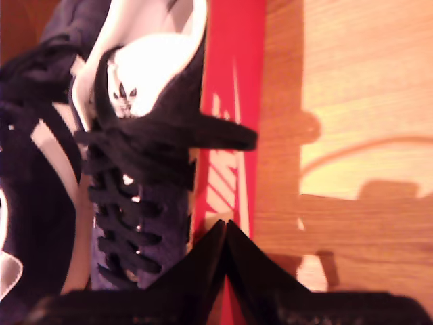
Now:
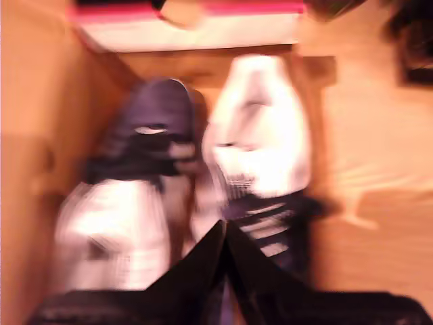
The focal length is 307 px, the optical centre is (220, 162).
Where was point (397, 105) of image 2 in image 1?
out of view
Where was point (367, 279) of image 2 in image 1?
out of view
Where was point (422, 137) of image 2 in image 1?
out of view
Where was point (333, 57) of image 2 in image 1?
out of view
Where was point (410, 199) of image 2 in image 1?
out of view
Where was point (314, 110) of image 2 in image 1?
out of view
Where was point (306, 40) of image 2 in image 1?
out of view
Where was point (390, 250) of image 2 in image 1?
out of view
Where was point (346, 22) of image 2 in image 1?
out of view
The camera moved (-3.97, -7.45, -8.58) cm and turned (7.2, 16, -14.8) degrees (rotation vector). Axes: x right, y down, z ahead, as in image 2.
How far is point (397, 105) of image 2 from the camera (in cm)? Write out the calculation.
Same point in image 1: out of view, so can't triangulate
Depth ~ 33.8 cm
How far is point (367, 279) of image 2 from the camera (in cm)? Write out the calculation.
Same point in image 1: out of view, so can't triangulate
Depth ~ 27.9 cm
